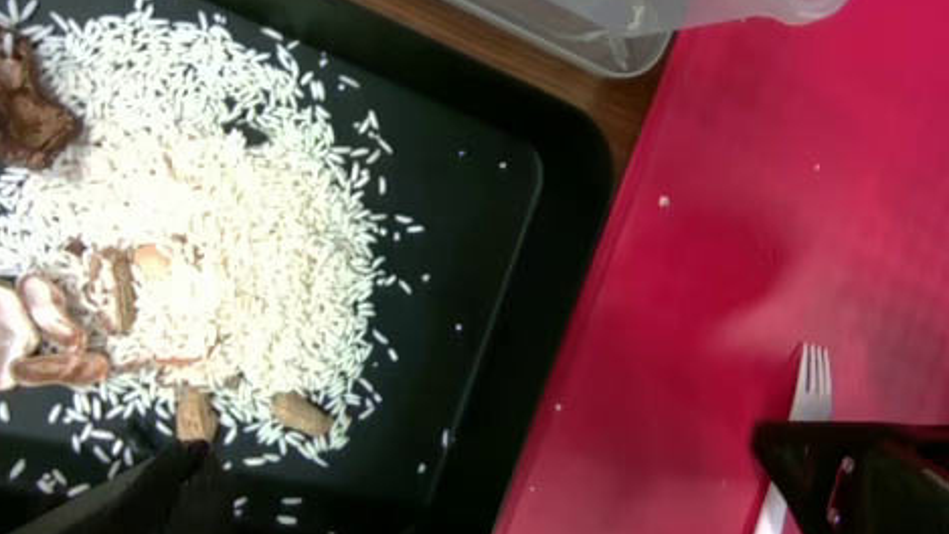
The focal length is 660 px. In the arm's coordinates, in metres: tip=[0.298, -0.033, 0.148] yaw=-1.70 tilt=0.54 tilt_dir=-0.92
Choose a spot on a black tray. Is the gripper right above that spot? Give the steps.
Black tray: at (411, 520)
Where the gripper would land: (376, 299)
Offset right in the picture ≈ 0.012 m
Offset up in the picture ≈ -0.088 m
Picture right, in the arm's axes = (cos(yaw), sin(yaw)) = (cos(-1.70), sin(-1.70)) = (-0.129, -0.992)
Picture up, in the arm's axes = (-sin(yaw), cos(yaw)) = (0.992, -0.129)
Move = offset right × picture right + offset up × picture up = 0.012 × (-0.129, -0.992) + (-0.088) × (0.992, -0.129) = (-0.089, -0.001) m
Goal = tip + move = (0.298, -0.033) + (-0.089, -0.001) = (0.209, -0.034) m
Distance to move = √((-0.089)² + (-0.001)²) = 0.089 m
Lined up (within 0.02 m)? 0.089 ≥ 0.02, so no
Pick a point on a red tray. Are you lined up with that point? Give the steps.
Red tray: at (865, 168)
Where the gripper would land: (376, 299)
Offset right in the picture ≈ 0.241 m
Offset up in the picture ≈ 0.053 m
Picture right, in the arm's axes = (cos(yaw), sin(yaw)) = (cos(-1.70), sin(-1.70)) = (-0.129, -0.992)
Picture up, in the arm's axes = (-sin(yaw), cos(yaw)) = (0.992, -0.129)
Move = offset right × picture right + offset up × picture up = 0.241 × (-0.129, -0.992) + 0.053 × (0.992, -0.129) = (0.021, -0.246) m
Goal = tip + move = (0.298, -0.033) + (0.021, -0.246) = (0.319, -0.279) m
Distance to move = √(0.021² + (-0.246)²) = 0.247 m
Lined up (within 0.02 m)? 0.247 ≥ 0.02, so no
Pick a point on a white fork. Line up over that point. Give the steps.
White fork: at (812, 403)
Where the gripper would land: (376, 299)
Offset right in the picture ≈ 0.213 m
Offset up in the picture ≈ -0.066 m
Picture right, in the arm's axes = (cos(yaw), sin(yaw)) = (cos(-1.70), sin(-1.70)) = (-0.129, -0.992)
Picture up, in the arm's axes = (-sin(yaw), cos(yaw)) = (0.992, -0.129)
Move = offset right × picture right + offset up × picture up = 0.213 × (-0.129, -0.992) + (-0.066) × (0.992, -0.129) = (-0.093, -0.203) m
Goal = tip + move = (0.298, -0.033) + (-0.093, -0.203) = (0.205, -0.236) m
Distance to move = √((-0.093)² + (-0.203)²) = 0.223 m
Lined up before moving (within 0.02 m)? 0.223 ≥ 0.02, so no
